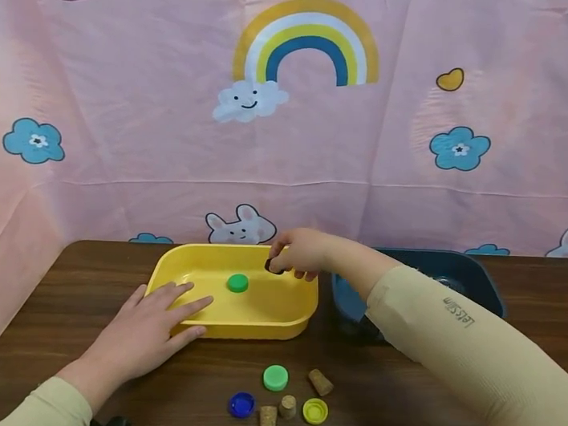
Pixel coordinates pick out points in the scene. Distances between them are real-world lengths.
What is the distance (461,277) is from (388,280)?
299mm

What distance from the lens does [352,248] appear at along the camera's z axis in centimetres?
43.2

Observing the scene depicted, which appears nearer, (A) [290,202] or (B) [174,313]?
(B) [174,313]

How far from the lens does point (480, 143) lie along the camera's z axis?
54.9cm

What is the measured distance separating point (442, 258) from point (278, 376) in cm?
33.5

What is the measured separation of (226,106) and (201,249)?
0.266 m

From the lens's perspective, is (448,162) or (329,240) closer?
(329,240)

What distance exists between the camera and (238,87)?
519 mm

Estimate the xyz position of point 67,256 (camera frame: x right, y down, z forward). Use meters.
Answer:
(-0.381, 0.086, 0.692)

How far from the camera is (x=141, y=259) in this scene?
708 mm

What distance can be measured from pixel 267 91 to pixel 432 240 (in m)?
0.404

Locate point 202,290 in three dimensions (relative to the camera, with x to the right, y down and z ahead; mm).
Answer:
(-130, 138, 619)

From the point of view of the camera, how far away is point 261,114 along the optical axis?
54.0 centimetres

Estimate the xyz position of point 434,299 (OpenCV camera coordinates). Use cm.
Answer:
(13.7, 8.8, 34.5)

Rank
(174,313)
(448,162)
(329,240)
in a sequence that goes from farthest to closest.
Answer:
(448,162)
(174,313)
(329,240)

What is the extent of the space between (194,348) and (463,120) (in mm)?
519

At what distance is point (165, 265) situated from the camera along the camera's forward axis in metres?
0.618

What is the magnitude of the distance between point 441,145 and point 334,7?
255mm

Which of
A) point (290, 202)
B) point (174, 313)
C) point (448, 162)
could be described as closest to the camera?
point (174, 313)

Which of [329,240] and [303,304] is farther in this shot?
[303,304]

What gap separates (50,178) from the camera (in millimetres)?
643

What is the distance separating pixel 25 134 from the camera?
581mm

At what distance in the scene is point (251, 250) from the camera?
67.4cm
